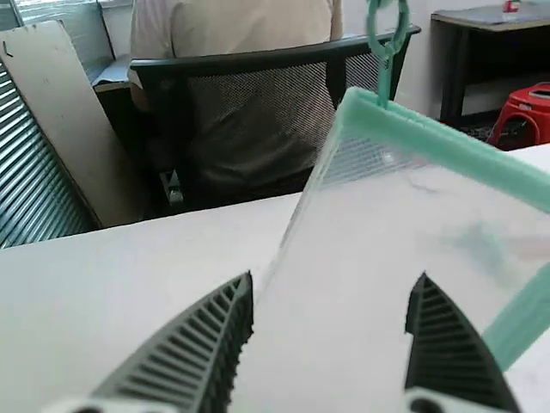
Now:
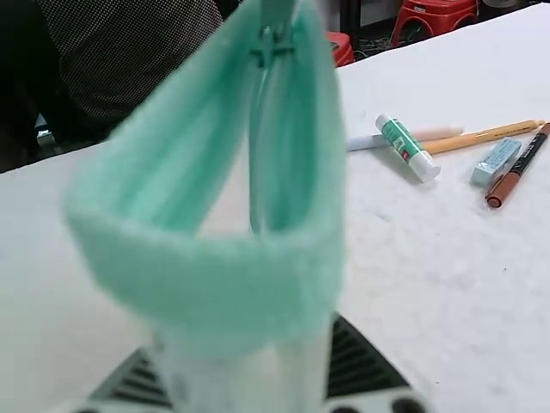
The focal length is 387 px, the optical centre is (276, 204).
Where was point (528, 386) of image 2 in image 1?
out of view
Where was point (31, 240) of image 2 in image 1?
[164, 276]
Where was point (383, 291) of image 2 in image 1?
hidden
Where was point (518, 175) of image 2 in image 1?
out of view
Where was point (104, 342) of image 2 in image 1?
hidden
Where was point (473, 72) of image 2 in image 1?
out of view
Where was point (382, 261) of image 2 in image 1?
hidden
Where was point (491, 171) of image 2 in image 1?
out of view
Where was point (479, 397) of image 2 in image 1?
out of view
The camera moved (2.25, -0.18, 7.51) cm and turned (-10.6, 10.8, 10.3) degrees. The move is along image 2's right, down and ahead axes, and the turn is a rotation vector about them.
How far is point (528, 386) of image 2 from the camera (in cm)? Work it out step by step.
Same point in image 1: out of view, so can't triangulate
Depth by eye ≈ 19.6 cm
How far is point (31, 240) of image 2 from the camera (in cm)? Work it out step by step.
Same point in image 1: (164, 276)
Lens distortion: small
With the camera's turn undone = (164, 276) rotated by (10.6, -10.8, -10.3) degrees = (93, 233)
Shift in x = 93 - 31 = 62 px
Pixels from centre = 93 - 276 = -183 px
Depth = (focal length × move right - pixels from centre × move ahead) / shift = (387 × 2.25 - (-183) × 7.51) / 62 = (870.75 - (-1374.33)) / 62 = 2245.08 / 62 = 36.2 cm
